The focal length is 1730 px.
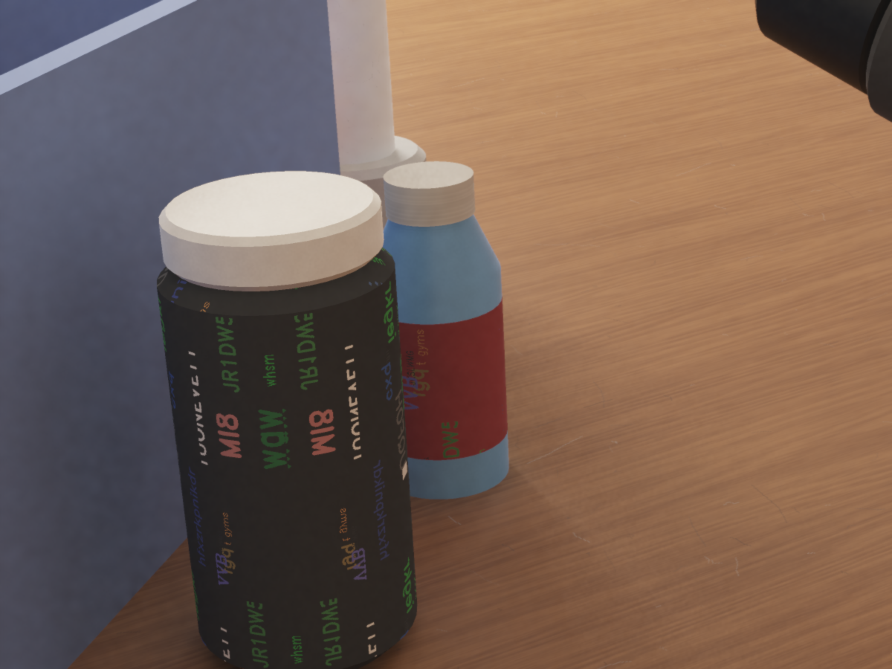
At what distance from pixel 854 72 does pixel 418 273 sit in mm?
151

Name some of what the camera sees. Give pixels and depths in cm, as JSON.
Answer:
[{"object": "bottle", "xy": [447, 331], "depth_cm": 57.1}]

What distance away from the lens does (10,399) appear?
468 mm

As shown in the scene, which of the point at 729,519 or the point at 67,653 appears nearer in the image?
the point at 67,653

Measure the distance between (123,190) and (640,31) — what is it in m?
0.775

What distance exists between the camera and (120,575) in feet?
1.755

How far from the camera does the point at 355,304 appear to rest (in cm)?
45.5

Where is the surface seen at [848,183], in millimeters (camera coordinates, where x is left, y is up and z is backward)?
(-207, 78, -891)

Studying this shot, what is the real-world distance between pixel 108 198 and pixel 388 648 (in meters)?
0.155

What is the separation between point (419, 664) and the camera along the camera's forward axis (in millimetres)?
501

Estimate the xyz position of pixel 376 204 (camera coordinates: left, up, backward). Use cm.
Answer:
(1.9, 3.5, -46.6)

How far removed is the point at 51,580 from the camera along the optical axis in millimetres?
496

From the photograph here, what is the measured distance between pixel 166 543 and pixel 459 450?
0.102 metres

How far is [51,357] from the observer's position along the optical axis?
1.597 feet

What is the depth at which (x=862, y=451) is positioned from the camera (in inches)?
24.07

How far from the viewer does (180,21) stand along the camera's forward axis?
54.6cm

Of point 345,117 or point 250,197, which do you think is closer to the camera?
point 250,197

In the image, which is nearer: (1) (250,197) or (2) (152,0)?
(1) (250,197)
